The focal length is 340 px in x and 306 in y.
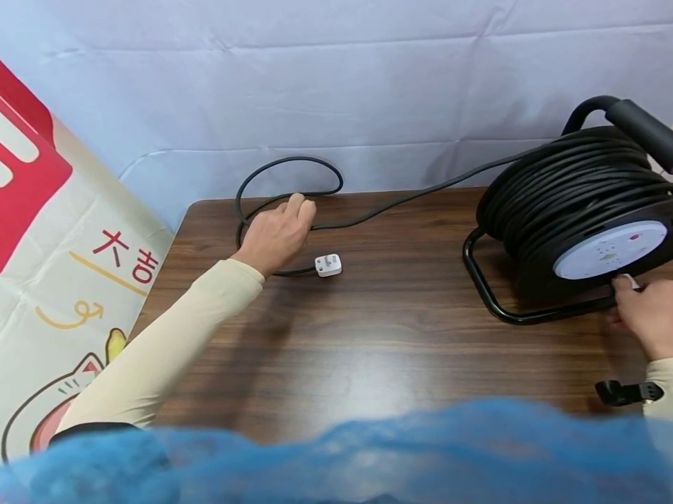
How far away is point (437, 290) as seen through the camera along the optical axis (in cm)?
58.8

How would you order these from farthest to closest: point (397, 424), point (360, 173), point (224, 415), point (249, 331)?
1. point (360, 173)
2. point (249, 331)
3. point (224, 415)
4. point (397, 424)

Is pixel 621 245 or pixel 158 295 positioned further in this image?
pixel 158 295

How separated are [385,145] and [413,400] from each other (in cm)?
47.7

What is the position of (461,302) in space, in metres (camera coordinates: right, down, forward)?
(0.212, 0.094, 0.568)

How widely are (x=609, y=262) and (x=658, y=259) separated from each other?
0.07 meters

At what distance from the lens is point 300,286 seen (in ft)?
2.11

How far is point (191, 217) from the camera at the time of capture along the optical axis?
84.6 centimetres

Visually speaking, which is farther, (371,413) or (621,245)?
(371,413)

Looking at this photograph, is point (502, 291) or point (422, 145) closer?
point (502, 291)

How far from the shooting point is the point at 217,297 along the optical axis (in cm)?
41.5

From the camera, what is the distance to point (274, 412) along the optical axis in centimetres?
50.8

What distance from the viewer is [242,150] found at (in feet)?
2.20

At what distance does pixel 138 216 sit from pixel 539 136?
0.81 m

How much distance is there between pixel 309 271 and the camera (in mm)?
652

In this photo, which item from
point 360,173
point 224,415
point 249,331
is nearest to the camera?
point 224,415

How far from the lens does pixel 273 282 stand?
65.4cm

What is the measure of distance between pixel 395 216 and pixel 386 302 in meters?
0.22

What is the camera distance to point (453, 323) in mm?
546

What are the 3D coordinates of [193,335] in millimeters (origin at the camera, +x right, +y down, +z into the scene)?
(-161, 104, 391)

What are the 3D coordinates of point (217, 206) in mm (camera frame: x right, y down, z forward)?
(-296, -127, 863)

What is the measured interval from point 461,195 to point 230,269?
0.51 metres

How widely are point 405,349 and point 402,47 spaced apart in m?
0.49
